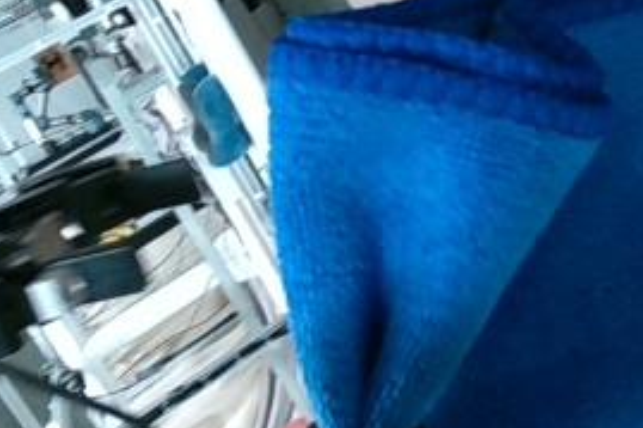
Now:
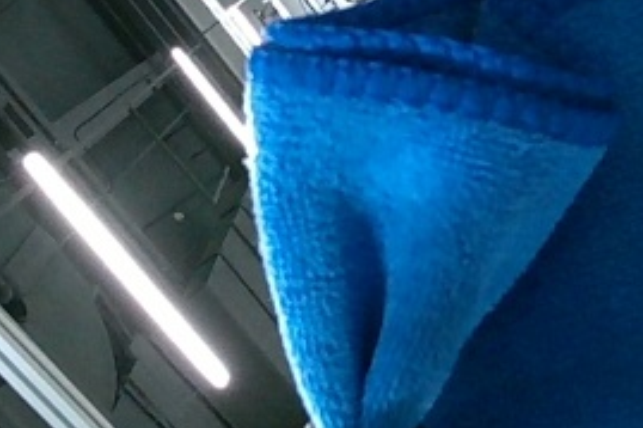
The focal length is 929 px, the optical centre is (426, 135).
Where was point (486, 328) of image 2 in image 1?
moved
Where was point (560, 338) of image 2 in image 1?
moved
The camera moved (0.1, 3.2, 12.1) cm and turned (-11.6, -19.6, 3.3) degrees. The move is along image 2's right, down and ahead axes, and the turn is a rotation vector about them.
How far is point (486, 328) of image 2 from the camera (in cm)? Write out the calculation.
Same point in image 1: it moved, so can't triangulate
Depth by eye ≈ 15.4 cm
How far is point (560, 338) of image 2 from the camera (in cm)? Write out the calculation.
Same point in image 1: it moved, so can't triangulate
Depth by eye ≈ 15.4 cm
